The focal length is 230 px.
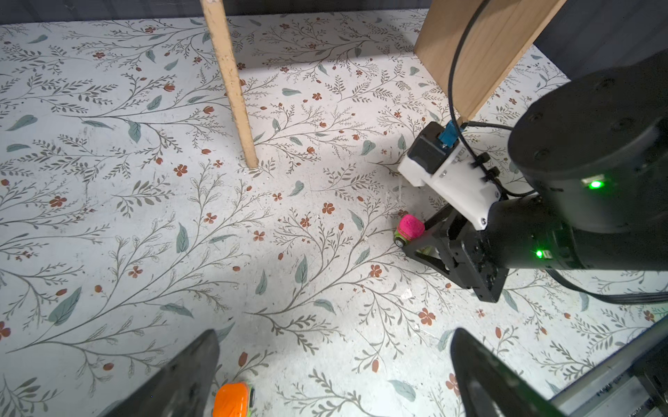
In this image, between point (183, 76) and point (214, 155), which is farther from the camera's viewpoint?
point (183, 76)

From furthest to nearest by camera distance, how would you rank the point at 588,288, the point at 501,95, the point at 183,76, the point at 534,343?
the point at 501,95 → the point at 183,76 → the point at 588,288 → the point at 534,343

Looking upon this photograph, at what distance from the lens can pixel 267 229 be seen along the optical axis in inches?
11.35

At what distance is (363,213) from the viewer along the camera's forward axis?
0.32 metres

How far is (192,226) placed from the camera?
277 mm

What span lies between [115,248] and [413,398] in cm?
34.7

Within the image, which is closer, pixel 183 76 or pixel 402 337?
pixel 402 337

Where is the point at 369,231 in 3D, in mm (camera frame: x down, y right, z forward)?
(28, 46, 306)

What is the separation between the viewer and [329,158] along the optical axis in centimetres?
34.8

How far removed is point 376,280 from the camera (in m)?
0.28

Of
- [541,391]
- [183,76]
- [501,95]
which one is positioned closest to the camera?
[541,391]

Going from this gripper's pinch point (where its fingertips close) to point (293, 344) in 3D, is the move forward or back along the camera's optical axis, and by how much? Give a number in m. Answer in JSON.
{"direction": "forward", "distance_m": 0.146}

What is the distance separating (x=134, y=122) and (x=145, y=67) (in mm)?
110

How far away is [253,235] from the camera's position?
0.927ft

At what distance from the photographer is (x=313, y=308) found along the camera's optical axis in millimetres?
257

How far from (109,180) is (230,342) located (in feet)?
0.78

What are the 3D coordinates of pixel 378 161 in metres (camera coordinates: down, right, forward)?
(-0.067, 0.067, 0.360)

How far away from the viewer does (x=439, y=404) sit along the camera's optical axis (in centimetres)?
23.6

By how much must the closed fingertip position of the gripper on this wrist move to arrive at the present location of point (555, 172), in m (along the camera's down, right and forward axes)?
(-0.069, 0.119, 0.030)

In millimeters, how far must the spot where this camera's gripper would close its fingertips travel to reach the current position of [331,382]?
175

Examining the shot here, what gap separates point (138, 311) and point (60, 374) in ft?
0.22

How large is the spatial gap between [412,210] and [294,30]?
416 millimetres

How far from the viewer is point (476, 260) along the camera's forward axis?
20.3 centimetres

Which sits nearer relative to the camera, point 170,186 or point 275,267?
point 275,267

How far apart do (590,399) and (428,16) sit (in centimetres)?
58.1

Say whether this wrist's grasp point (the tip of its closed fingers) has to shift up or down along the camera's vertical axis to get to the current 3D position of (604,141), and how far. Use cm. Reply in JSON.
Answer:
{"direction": "up", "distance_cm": 8.1}

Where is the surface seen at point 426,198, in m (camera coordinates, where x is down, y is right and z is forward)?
(-0.013, 0.134, 0.342)
